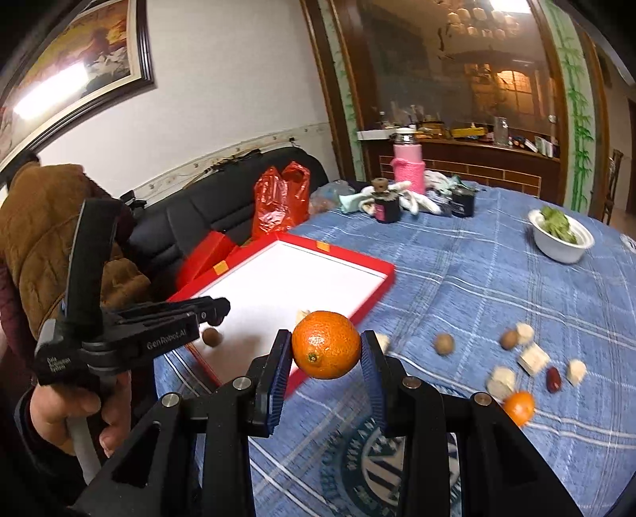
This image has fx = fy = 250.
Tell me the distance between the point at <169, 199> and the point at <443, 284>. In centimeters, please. 114.0 cm
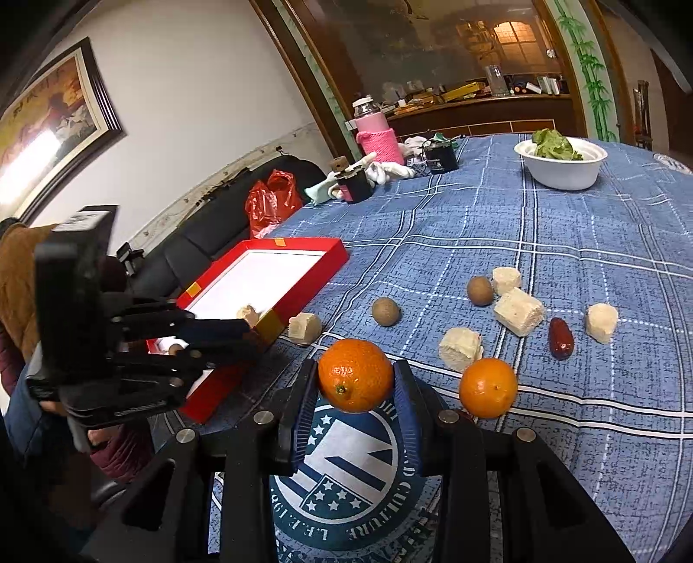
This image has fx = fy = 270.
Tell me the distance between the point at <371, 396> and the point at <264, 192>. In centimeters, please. 94.0 cm
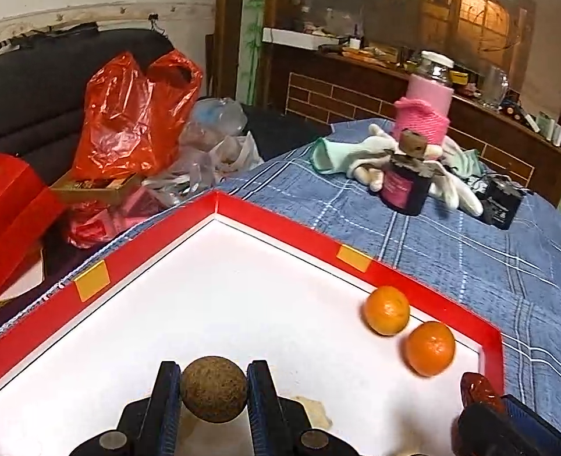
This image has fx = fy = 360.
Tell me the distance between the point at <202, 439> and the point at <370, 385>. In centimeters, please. 9.1 cm
